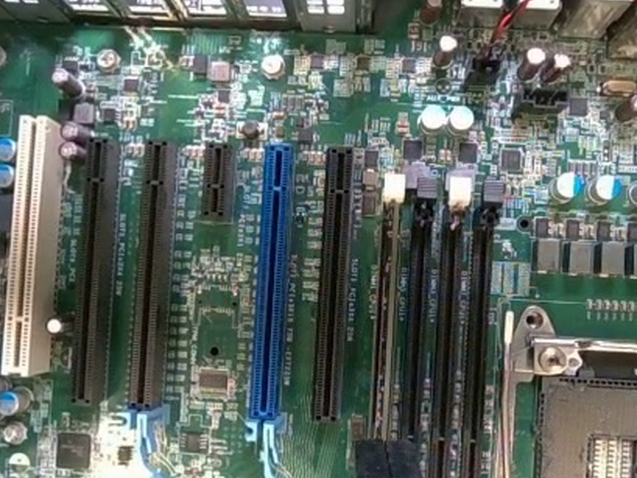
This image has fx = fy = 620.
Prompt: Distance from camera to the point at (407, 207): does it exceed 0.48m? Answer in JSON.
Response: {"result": false}

